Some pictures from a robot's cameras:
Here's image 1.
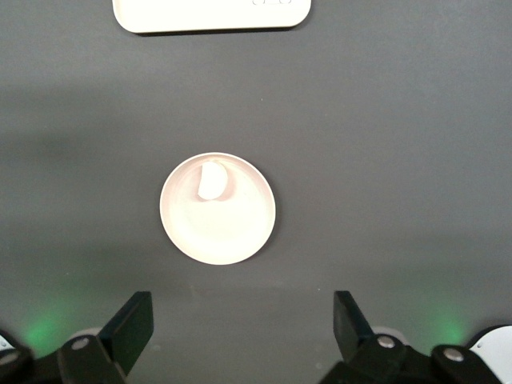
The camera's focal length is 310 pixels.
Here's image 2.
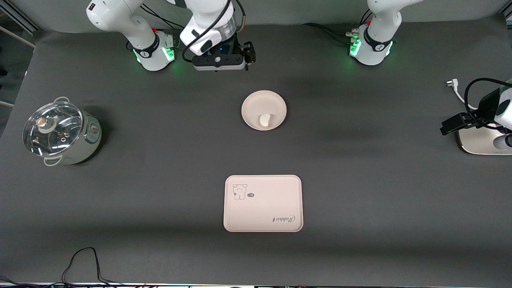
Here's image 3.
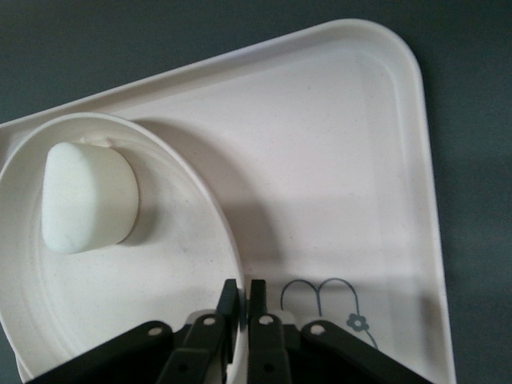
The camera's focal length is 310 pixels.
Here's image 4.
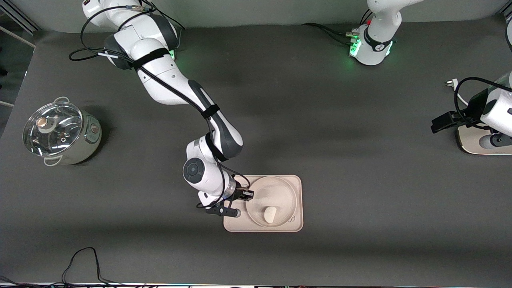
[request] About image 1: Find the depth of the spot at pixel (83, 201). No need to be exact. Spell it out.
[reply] Fifty-five centimetres
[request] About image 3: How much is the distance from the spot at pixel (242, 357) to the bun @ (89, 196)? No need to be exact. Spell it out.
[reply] Eleven centimetres
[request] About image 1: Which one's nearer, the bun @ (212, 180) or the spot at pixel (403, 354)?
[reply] The spot at pixel (403, 354)
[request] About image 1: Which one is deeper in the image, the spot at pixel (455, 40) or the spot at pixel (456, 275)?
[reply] The spot at pixel (456, 275)
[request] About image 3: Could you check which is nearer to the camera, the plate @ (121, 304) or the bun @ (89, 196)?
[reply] The bun
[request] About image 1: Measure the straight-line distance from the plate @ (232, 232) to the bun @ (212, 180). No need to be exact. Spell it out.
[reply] Eleven centimetres
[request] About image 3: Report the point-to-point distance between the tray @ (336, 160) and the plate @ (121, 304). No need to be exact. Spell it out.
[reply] Sixteen centimetres
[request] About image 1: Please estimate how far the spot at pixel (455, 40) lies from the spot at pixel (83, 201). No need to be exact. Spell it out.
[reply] Sixty-seven centimetres
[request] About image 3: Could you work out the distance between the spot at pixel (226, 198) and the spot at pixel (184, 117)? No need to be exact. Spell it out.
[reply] Five centimetres
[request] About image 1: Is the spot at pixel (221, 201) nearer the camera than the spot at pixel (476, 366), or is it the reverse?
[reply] The spot at pixel (476, 366)
